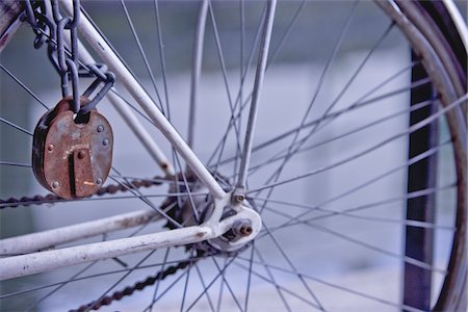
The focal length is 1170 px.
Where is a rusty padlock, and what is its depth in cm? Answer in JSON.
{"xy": [72, 151], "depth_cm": 110.3}
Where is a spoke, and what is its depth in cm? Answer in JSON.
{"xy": [341, 111], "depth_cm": 136.9}
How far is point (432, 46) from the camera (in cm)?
131.9
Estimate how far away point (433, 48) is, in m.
1.32
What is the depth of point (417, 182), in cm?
147.7
